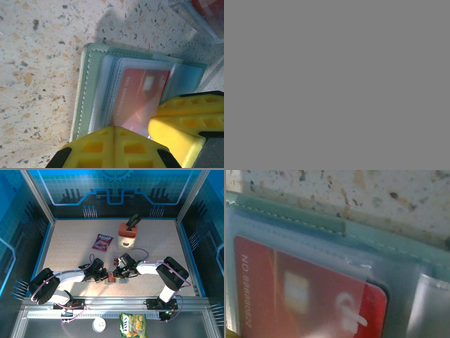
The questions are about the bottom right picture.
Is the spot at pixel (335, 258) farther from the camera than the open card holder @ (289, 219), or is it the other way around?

open card holder @ (289, 219)

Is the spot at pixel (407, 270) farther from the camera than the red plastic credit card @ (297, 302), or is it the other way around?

red plastic credit card @ (297, 302)

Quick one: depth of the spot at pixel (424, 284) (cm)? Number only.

6.4

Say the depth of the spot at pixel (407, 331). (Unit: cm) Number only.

6.8

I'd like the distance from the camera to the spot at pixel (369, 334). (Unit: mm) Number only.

73

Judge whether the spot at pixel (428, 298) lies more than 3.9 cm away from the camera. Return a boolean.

true

